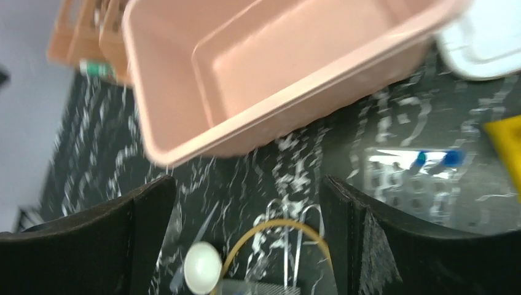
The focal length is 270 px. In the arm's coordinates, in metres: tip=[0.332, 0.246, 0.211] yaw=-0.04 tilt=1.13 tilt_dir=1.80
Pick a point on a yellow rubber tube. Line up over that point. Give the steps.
Yellow rubber tube: at (276, 222)
Where the gripper would land: (331, 189)
Gap right in the image ≈ -0.069 m
Gap up in the image ≈ -0.040 m
Image right, in the arm's axes = (cos(yaw), sin(yaw)) = (cos(-0.04), sin(-0.04)) = (0.999, -0.040)
Image up, in the arm's axes = (-sin(yaw), cos(yaw)) = (0.040, 0.999)
Move = gap right · image right + gap up · image up = -0.069 · (0.999, -0.040) + (-0.040) · (0.040, 0.999) = (-0.071, -0.037) m
Target = tip + move = (0.332, 0.246) + (-0.071, -0.037) = (0.261, 0.209) m
Length of the move = √((-0.071)² + (-0.037)²) = 0.080 m
Lined up before the move (within 0.02 m)? 0.080 ≥ 0.02, so no
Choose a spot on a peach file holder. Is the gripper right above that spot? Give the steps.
Peach file holder: at (248, 67)
Where the gripper would land: (331, 189)
Gap right in the image ≈ -0.109 m
Gap up in the image ≈ 0.181 m
Image right, in the arm's axes = (cos(yaw), sin(yaw)) = (cos(-0.04), sin(-0.04)) = (0.999, -0.040)
Image up, in the arm's axes = (-sin(yaw), cos(yaw)) = (0.040, 0.999)
Move = gap right · image right + gap up · image up = -0.109 · (0.999, -0.040) + 0.181 · (0.040, 0.999) = (-0.102, 0.185) m
Target = tip + move = (0.332, 0.246) + (-0.102, 0.185) = (0.230, 0.431) m
Length of the move = √((-0.102)² + 0.185²) = 0.211 m
Lined up (within 0.02 m)? 0.211 ≥ 0.02, so no
